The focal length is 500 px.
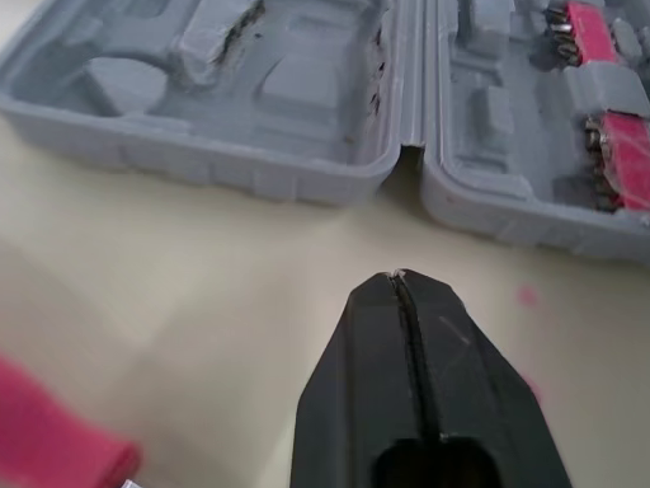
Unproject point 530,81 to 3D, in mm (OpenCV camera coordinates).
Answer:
(87, -68, 208)

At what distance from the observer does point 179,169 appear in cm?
15.2

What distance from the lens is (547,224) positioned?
14.9cm

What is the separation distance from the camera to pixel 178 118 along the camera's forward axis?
0.556 feet

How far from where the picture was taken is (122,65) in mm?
171

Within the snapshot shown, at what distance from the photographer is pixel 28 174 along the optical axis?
0.156 meters

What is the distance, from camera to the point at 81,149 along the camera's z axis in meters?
0.151

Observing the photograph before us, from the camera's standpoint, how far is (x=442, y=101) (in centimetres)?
16.4

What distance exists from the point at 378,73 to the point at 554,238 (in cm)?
8.5

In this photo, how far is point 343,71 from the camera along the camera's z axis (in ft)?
0.625

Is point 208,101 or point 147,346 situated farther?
point 208,101

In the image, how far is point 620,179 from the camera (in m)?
0.163

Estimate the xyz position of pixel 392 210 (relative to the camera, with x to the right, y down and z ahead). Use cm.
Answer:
(2.3, -1.1, 16.5)

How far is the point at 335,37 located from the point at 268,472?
0.161 metres

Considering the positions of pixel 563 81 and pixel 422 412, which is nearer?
pixel 422 412

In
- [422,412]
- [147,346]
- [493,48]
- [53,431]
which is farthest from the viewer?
[493,48]

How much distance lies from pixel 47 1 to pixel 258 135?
0.081 m

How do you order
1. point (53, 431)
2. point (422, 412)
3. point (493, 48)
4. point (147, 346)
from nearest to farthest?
point (422, 412)
point (53, 431)
point (147, 346)
point (493, 48)

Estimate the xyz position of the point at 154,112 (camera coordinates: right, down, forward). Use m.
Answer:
(-0.055, -0.042, 0.165)

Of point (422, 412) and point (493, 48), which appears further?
point (493, 48)

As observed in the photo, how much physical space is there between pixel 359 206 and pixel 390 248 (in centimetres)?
1.8

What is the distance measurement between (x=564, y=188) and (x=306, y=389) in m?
0.143

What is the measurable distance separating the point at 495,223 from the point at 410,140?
0.119 feet
